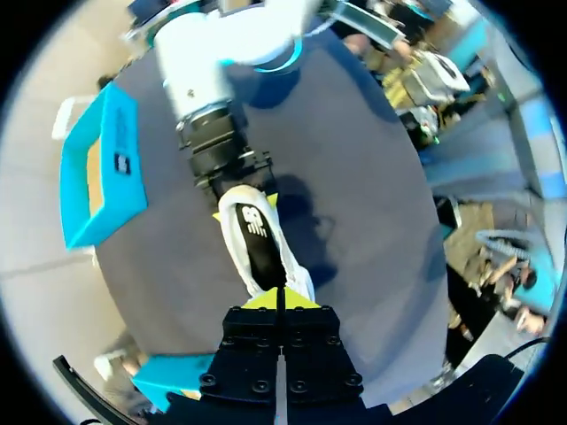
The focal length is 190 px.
range to the spot at pixel (433, 165) - 55.5 centimetres
the spot at pixel (430, 290) to the dark insole at pixel (258, 243) straight line - 45.5 centimetres
the dark insole at pixel (258, 243) range from camera - 32.1 centimetres
the spot at pixel (143, 98) z distance from camera - 36.8 centimetres
the spot at pixel (388, 210) z distance from camera - 35.2 centimetres
